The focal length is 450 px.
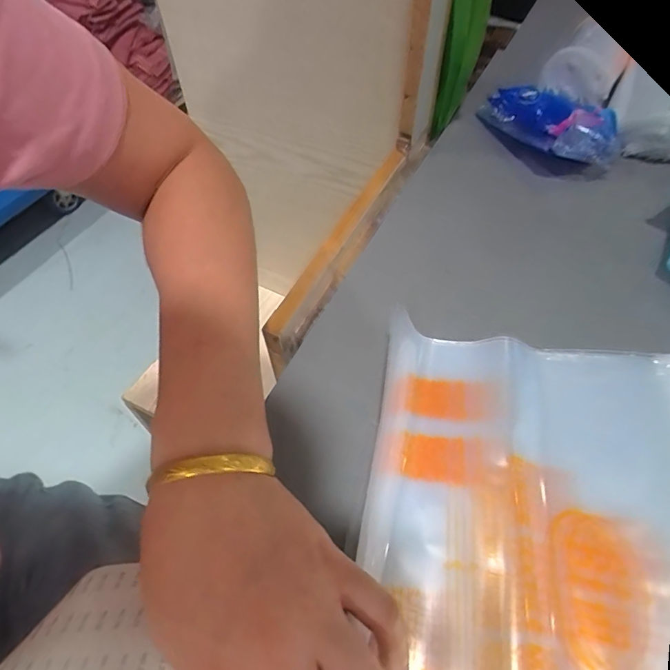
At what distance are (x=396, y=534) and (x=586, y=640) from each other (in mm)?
99

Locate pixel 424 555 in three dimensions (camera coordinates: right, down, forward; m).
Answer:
(0.048, 0.119, 0.242)

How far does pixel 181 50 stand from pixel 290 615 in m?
0.63

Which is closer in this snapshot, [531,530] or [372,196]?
[531,530]

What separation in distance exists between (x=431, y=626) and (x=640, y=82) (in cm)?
50.8

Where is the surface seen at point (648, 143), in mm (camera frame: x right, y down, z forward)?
(293, -180, 420)

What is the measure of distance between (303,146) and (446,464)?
1.559ft

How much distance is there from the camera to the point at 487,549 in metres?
0.23

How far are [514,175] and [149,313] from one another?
3.949 feet

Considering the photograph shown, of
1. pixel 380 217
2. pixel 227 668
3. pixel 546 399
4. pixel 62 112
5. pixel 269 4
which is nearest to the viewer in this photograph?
pixel 227 668

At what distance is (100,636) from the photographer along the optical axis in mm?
217

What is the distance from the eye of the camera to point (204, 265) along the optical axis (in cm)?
26.1

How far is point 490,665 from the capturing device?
8.00 inches

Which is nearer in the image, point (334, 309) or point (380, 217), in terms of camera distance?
point (334, 309)

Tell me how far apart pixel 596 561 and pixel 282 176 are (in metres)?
0.58

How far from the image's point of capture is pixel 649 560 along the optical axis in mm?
230

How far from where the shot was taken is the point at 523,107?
1.536ft

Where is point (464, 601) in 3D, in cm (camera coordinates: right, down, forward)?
(6.4, 13.2, 22.3)

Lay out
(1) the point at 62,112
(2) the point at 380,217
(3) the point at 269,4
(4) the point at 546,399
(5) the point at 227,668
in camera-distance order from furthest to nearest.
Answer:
(3) the point at 269,4 > (2) the point at 380,217 > (4) the point at 546,399 > (1) the point at 62,112 > (5) the point at 227,668

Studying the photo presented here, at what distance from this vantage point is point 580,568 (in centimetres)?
23.3

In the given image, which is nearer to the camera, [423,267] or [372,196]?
[372,196]

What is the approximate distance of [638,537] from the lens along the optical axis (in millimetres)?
238

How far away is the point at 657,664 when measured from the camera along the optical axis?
0.20m
